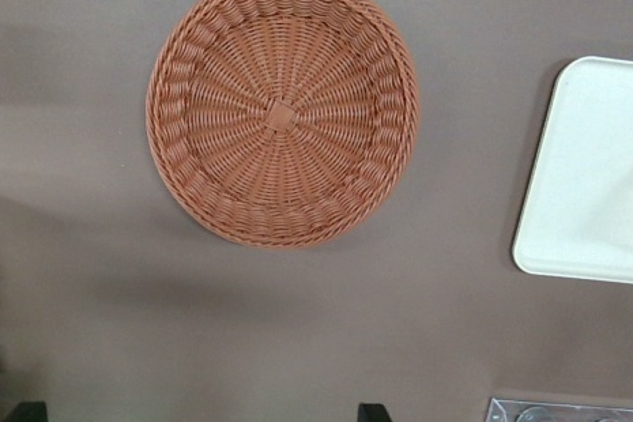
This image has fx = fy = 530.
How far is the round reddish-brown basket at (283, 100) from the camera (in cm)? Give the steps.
Physical size ≈ 29.0 cm
Edges: (147, 108), (417, 108)
Size in the image = 417 − 147 = 270 px
Depth = focal length × physical size ÷ size in the image = 530 × 29.0 ÷ 270 = 56.9 cm
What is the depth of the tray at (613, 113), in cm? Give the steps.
Physical size ≈ 27.2 cm
Edges: (594, 279), (615, 60)
Size in the image = √((615 − 594)² + (279 − 60)²) = 220 px
Depth = focal length × physical size ÷ size in the image = 530 × 27.2 ÷ 220 = 65.5 cm
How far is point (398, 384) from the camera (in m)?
0.73
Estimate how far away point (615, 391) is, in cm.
73.6
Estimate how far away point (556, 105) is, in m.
0.62
